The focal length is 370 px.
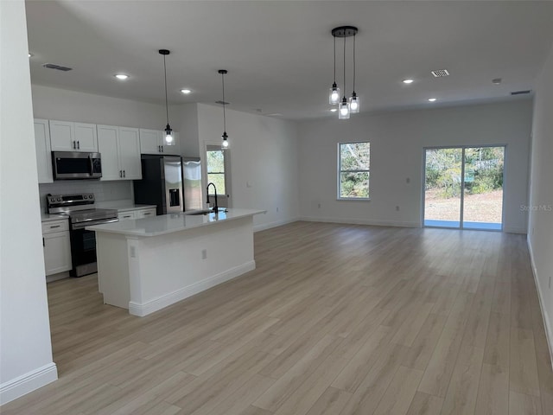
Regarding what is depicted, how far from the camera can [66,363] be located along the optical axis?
2.79 metres

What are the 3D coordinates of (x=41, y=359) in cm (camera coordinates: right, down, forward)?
(-160, 103, 248)

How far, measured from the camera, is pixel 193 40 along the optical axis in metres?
3.54

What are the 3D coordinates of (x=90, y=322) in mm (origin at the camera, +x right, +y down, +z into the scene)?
(-1807, 1119, 3547)

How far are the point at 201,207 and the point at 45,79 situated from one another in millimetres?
3139

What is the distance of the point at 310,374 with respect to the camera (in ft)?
8.52

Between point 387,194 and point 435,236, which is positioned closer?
point 435,236

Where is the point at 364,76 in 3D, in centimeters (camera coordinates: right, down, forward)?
(121, -180, 503)

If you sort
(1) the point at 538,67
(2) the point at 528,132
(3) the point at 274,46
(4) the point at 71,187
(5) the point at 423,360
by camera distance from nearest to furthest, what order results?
(5) the point at 423,360, (3) the point at 274,46, (1) the point at 538,67, (4) the point at 71,187, (2) the point at 528,132

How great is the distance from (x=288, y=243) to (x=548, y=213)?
4451mm

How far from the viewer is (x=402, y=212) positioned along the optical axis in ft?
29.2

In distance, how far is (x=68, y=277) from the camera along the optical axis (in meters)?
5.12

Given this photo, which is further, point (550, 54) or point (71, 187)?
point (71, 187)

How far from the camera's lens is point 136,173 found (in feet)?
20.4

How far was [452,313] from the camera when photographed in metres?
3.63

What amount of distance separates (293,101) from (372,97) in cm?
144

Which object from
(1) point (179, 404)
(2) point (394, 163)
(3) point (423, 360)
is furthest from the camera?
(2) point (394, 163)

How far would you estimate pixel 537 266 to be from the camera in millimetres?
4508

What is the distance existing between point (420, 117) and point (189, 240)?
21.4 ft

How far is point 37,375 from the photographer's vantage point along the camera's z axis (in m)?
2.45

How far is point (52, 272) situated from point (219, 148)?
396 cm

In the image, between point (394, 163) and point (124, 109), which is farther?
point (394, 163)

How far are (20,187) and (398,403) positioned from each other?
2.71 metres
